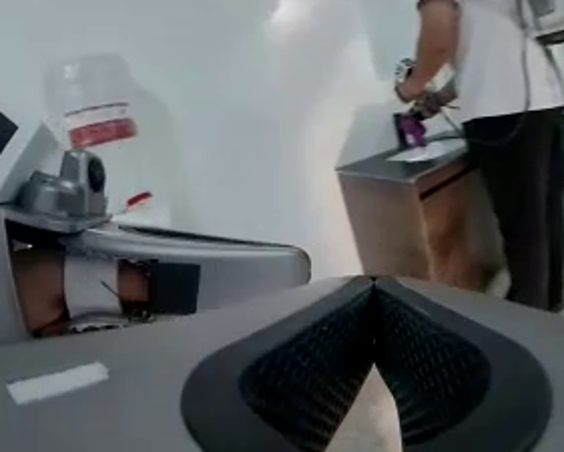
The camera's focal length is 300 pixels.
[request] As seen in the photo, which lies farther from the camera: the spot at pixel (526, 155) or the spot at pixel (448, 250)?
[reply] The spot at pixel (448, 250).
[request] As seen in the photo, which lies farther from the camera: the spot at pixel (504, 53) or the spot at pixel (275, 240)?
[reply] The spot at pixel (275, 240).
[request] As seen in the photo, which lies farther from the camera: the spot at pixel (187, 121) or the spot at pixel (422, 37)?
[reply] The spot at pixel (187, 121).
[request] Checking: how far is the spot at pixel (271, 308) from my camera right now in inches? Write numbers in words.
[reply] Four inches.
